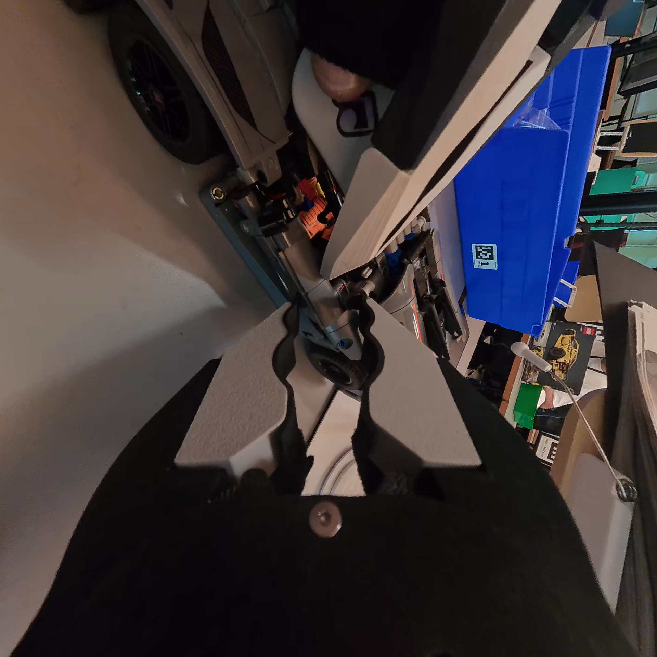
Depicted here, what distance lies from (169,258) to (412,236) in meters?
0.127

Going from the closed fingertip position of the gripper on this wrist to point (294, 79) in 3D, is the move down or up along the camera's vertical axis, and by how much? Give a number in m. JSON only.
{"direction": "up", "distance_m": 0.067}

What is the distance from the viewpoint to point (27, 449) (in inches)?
4.13

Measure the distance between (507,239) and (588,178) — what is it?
2563 mm

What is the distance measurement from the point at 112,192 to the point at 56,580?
0.120m

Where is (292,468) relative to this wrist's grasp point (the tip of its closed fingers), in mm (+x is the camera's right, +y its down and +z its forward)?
(-28, 123, 60)

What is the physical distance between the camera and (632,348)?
0.606 feet

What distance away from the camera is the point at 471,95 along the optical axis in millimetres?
63

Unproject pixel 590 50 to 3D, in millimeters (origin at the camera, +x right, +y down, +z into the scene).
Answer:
(303, -321, 319)

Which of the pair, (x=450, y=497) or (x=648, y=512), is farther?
(x=648, y=512)

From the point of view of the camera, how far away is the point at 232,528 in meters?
0.048

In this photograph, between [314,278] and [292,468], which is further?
[292,468]

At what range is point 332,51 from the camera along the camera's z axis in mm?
73

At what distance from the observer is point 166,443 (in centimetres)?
6.6

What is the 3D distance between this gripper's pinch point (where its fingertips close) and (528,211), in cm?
27.7

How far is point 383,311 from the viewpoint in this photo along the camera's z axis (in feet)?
0.393

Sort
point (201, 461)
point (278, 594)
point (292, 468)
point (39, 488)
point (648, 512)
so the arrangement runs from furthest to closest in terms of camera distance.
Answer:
point (292, 468), point (648, 512), point (39, 488), point (201, 461), point (278, 594)

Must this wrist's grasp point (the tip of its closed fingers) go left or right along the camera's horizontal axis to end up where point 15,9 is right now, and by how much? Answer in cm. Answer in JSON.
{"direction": "left", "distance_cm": 9.5}

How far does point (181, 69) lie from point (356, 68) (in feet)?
0.182

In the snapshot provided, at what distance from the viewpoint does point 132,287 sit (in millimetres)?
119

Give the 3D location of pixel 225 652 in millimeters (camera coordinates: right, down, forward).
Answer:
(-14, 43, 36)

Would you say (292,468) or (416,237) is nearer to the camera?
(416,237)

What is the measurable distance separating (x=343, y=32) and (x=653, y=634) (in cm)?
25.9

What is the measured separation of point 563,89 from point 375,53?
0.464 metres

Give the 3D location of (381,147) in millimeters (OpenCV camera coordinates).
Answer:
(14, -49, 74)

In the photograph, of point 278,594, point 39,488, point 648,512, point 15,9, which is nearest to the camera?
point 278,594

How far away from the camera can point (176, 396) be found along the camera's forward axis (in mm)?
79
